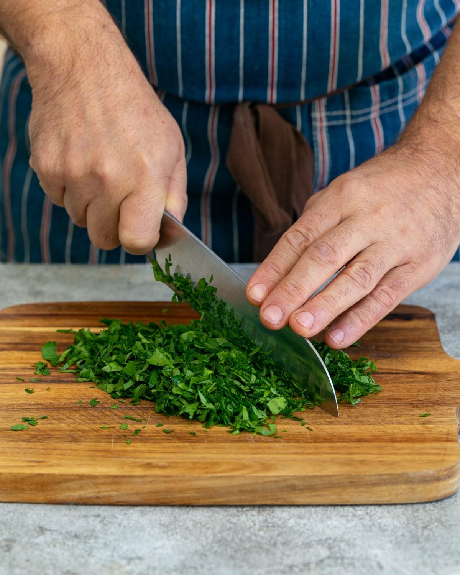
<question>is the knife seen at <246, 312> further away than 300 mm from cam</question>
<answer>Yes</answer>
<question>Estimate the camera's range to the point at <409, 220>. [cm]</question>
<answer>Approximately 60.2 cm</answer>
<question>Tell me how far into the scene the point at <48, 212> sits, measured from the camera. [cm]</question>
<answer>Approximately 83.0 cm</answer>
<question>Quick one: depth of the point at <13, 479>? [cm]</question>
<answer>Approximately 51.3 cm</answer>
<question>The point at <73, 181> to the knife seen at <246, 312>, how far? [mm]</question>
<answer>Approximately 149 mm</answer>
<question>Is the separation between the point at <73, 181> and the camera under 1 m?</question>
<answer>Yes</answer>
